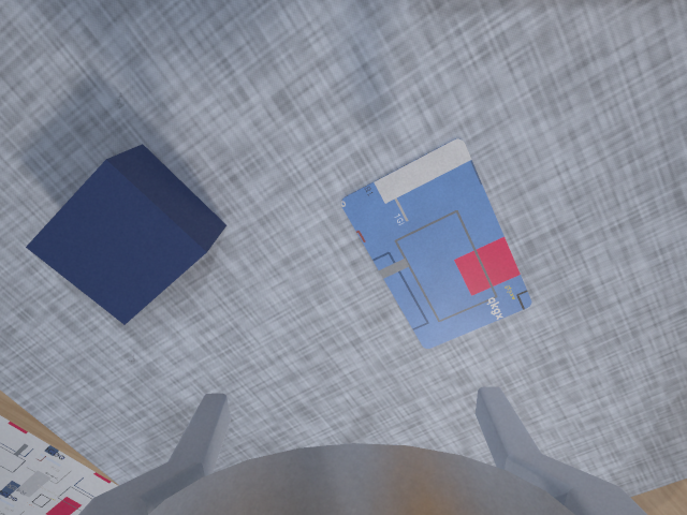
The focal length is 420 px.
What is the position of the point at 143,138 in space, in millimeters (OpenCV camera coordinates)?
(-78, -46, 166)

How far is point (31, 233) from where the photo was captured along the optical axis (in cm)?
18.4

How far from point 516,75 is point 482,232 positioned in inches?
2.39

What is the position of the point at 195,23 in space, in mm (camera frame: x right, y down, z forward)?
(-52, -82, 148)

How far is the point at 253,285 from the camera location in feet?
0.633

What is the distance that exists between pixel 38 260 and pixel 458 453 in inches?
9.14

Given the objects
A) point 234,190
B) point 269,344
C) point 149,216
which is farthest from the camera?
point 269,344

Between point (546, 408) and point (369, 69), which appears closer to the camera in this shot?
point (369, 69)

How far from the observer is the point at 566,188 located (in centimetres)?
17.1

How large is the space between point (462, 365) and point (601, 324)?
6.7 centimetres

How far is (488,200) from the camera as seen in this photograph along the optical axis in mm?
173

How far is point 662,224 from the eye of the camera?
0.581 ft

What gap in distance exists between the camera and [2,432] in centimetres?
140.2

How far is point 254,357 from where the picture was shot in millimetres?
210

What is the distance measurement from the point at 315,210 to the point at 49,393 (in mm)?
175

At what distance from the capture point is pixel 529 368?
21.0 centimetres

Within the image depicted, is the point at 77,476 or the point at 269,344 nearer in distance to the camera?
the point at 269,344
